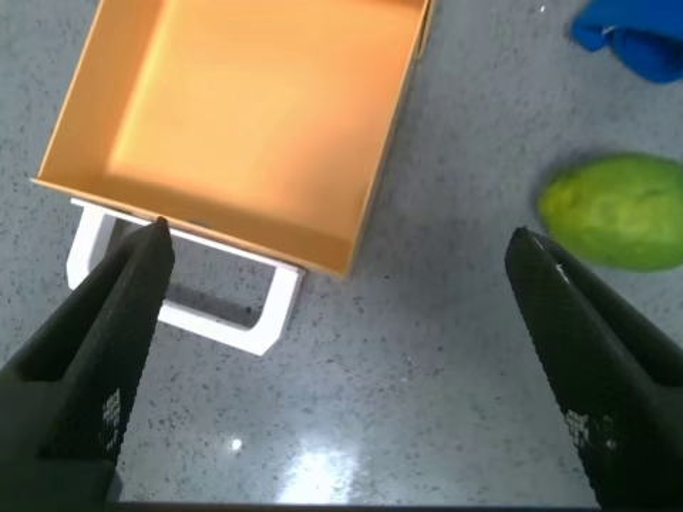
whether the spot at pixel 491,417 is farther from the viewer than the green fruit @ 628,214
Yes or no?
Yes.
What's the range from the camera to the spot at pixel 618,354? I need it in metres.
0.085 m.
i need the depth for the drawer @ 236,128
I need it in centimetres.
32.3 cm.
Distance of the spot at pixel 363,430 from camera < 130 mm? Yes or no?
No.
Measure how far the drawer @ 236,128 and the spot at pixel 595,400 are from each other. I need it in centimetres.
28.8 cm.
